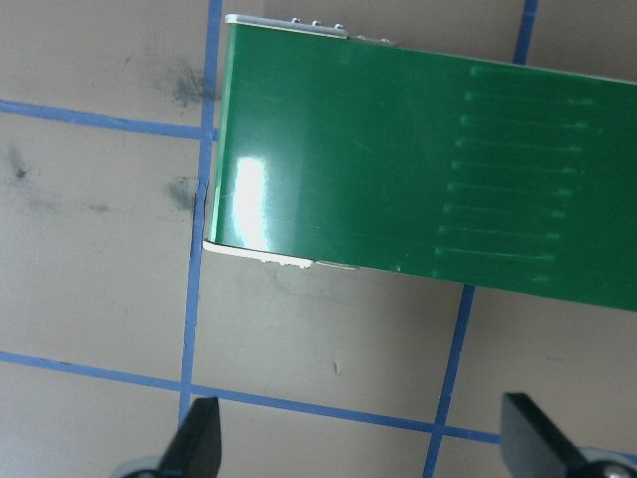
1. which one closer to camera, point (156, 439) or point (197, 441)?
point (197, 441)
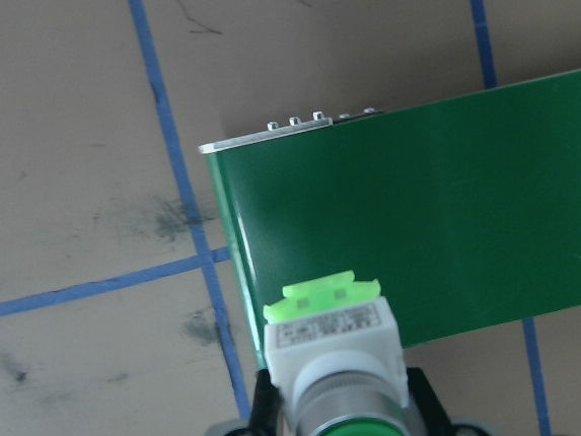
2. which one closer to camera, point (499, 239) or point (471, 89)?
point (499, 239)
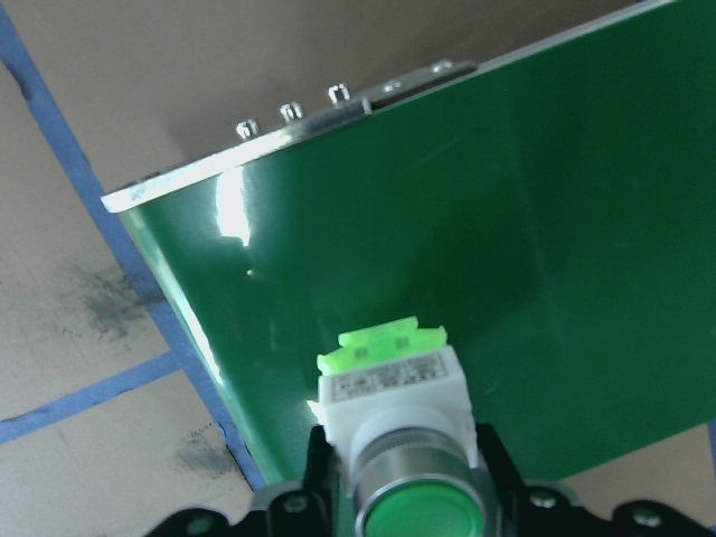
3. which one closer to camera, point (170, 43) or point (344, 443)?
point (344, 443)
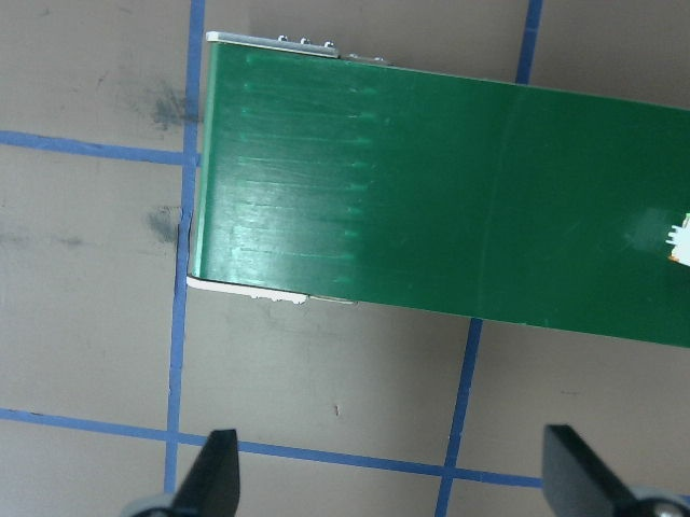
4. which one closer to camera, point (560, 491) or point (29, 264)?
point (560, 491)
